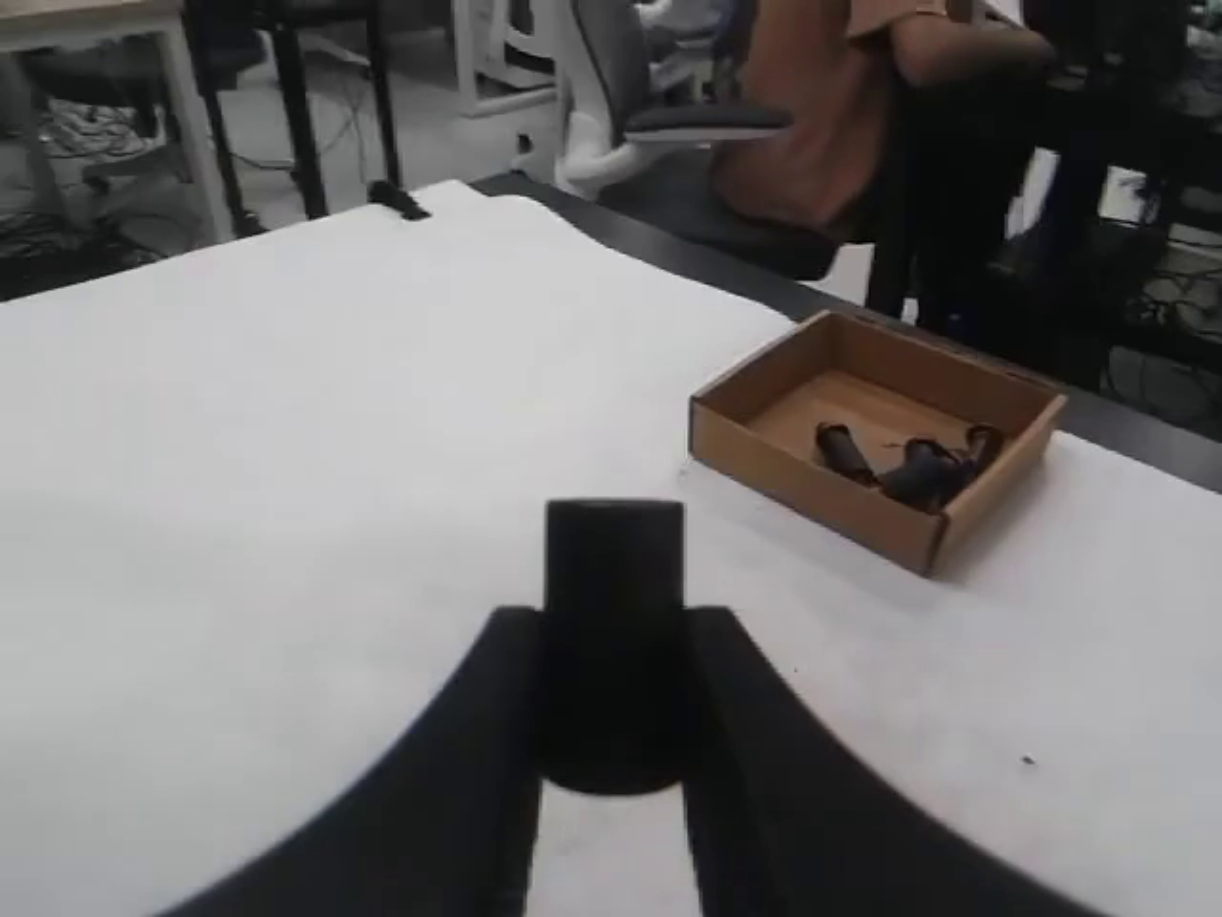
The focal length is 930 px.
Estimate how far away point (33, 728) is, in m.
0.379
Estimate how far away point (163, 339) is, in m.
0.649
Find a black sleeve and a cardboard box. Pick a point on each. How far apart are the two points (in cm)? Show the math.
Black sleeve: pixel (615, 623), depth ≈ 10.8 cm
Cardboard box: pixel (766, 447), depth ≈ 49.8 cm
Offset across the image ≈ 8.3 cm
Depth offset = 49.8 - 10.8 = 39.0 cm
Straight-line distance = √(offset across the image² + depth offset²) = √(8.3² + 39.0²) = 39.9 cm
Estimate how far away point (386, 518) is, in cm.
49.2
